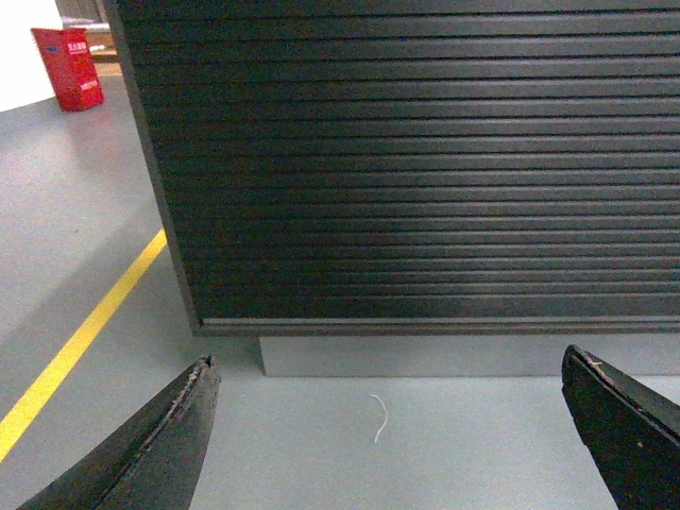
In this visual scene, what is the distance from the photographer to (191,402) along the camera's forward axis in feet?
0.28

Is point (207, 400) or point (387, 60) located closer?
point (207, 400)

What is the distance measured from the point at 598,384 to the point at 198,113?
56.4cm

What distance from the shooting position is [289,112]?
1.776 ft

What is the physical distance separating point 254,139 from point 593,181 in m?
0.46

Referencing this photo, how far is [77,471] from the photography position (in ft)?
0.22

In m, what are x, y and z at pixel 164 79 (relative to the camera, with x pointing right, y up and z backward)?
(-0.230, 0.229, -0.528)

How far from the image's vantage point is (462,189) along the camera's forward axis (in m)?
0.58

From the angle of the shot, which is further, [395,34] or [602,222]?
[602,222]

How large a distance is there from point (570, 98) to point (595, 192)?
0.14 metres

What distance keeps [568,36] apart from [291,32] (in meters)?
0.32

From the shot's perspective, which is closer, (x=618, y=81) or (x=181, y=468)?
(x=181, y=468)

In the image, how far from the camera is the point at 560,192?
580 millimetres

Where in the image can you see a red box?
[69, 67]

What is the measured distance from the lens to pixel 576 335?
75.5 centimetres

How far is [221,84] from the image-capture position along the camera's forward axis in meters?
0.53

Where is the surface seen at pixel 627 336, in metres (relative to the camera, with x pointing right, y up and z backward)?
(0.498, -0.132, -0.758)

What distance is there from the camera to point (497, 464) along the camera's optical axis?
26.12 inches
